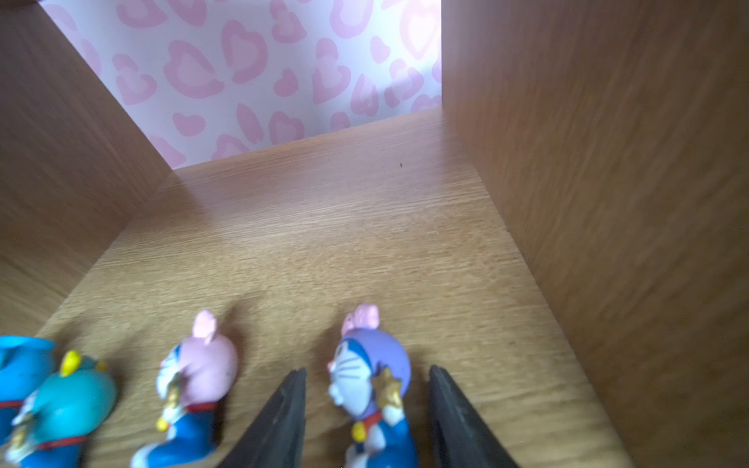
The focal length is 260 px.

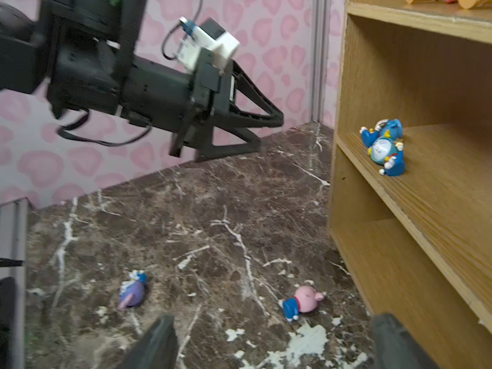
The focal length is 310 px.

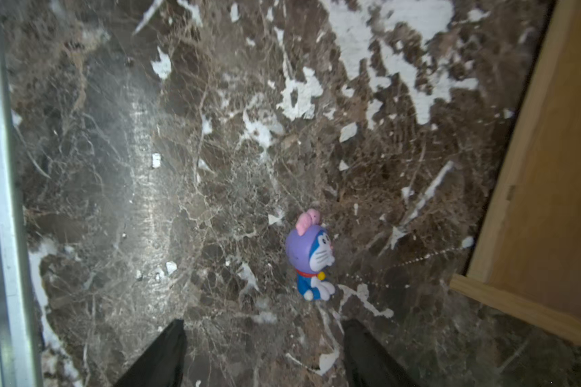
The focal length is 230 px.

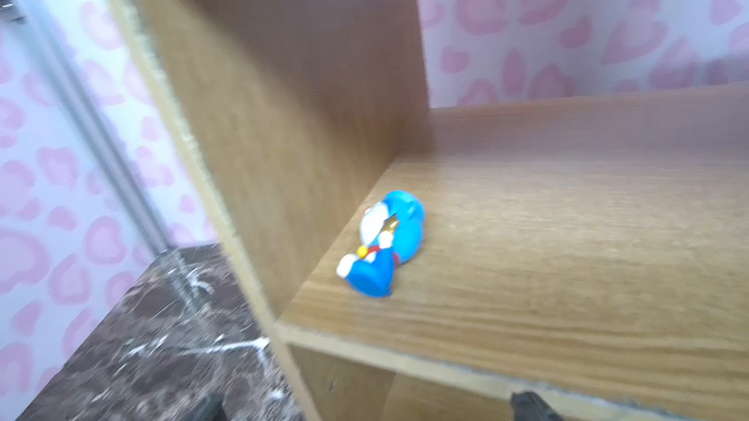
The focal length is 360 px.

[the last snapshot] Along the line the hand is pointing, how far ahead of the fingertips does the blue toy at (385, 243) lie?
2.5 inches along the approach axis.
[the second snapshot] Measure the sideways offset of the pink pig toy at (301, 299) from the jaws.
1.3 inches to the right or so.
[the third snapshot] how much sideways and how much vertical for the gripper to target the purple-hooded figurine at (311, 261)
It needs 1.1 inches to the right and 0.1 inches up.
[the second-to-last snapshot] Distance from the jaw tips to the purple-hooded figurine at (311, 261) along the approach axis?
The purple-hooded figurine at (311, 261): 1.6 inches.
